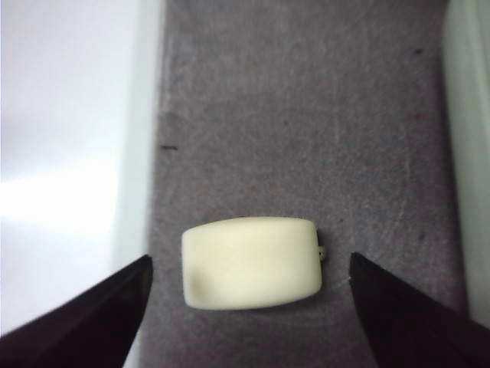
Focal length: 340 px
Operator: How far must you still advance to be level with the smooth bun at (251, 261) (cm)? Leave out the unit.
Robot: 1.0
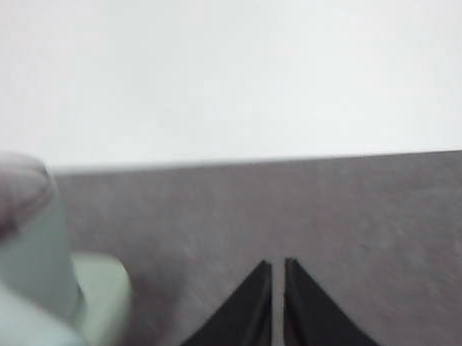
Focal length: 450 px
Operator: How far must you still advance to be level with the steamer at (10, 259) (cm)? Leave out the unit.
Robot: 11.0
